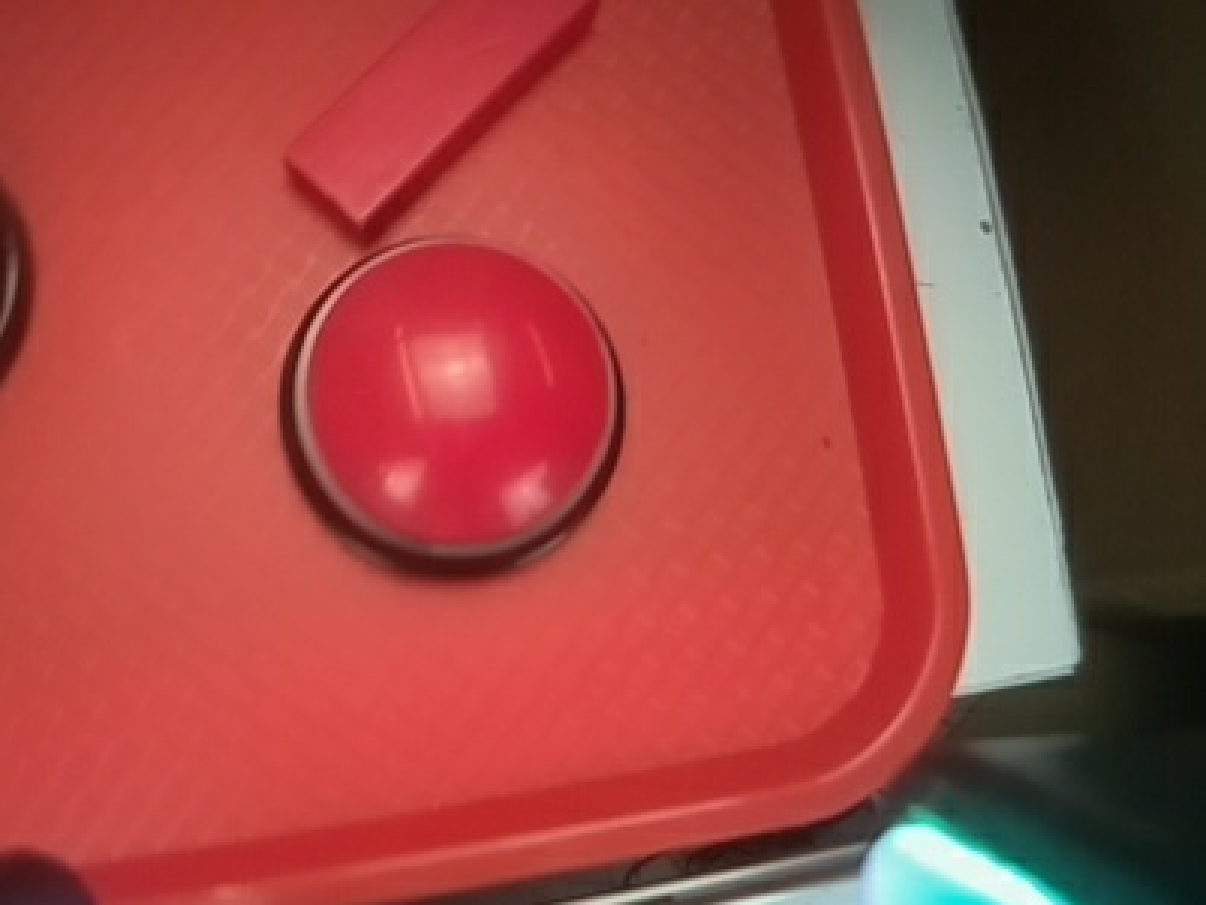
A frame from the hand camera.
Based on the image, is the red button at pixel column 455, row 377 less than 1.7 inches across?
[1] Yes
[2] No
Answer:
2
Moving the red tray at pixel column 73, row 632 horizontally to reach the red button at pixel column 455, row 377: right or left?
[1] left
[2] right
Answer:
2
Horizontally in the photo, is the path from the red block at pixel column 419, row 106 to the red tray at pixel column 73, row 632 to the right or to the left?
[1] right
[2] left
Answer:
2
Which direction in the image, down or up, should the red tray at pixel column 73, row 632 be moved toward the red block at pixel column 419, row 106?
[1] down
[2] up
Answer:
2
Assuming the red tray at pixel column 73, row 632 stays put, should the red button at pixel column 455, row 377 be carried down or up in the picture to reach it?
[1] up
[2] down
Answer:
2
